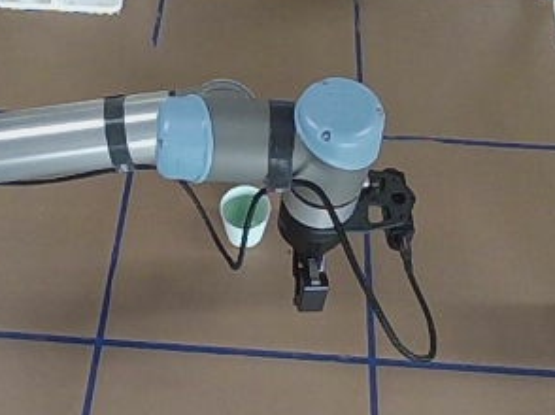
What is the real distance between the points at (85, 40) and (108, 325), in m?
0.59
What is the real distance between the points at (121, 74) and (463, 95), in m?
0.64
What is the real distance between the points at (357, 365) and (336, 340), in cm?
4.5
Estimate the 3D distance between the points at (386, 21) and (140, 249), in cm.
68.1
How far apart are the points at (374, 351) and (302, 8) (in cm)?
71.2
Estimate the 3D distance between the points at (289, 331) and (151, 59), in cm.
59.1
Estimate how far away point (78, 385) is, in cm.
98.4
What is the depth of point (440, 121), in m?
1.26
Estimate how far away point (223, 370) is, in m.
1.00
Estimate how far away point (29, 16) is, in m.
1.40
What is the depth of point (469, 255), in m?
1.10
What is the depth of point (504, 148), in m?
1.22
